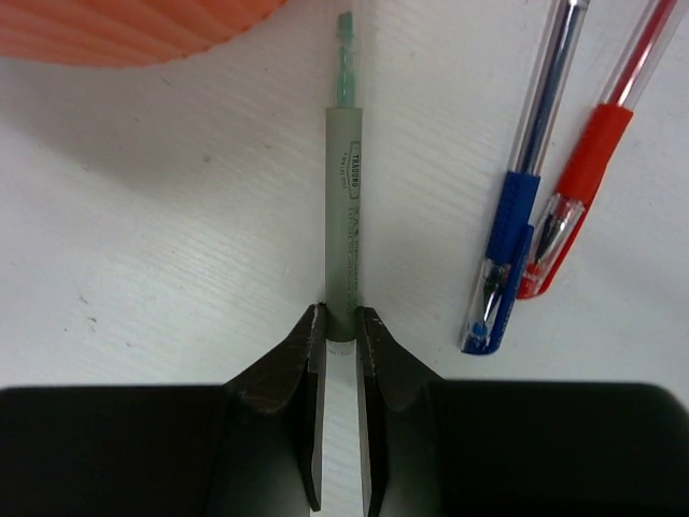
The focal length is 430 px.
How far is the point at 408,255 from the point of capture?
0.144 metres

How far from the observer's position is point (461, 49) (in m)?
0.126

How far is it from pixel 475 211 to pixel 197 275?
0.316ft

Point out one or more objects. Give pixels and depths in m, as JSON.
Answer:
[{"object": "thin grey pen", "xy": [345, 215], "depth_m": 0.136}]

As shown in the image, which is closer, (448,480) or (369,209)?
(448,480)

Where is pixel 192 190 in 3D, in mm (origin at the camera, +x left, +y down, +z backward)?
(48, -22, -138)

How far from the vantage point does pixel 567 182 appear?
134 millimetres

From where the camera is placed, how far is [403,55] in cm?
12.6

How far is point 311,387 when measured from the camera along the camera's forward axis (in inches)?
3.48

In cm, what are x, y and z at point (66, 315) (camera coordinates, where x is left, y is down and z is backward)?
(9.8, 2.1, -15.0)

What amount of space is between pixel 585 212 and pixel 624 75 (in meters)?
0.042

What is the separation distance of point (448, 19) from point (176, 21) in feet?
0.266

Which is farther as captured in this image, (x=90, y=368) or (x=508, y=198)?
(x=90, y=368)

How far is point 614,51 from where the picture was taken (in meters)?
0.125

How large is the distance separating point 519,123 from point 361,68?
5.2cm

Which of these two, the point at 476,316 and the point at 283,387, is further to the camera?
the point at 476,316

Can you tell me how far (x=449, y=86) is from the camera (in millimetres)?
129

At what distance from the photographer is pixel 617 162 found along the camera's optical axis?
0.443 ft
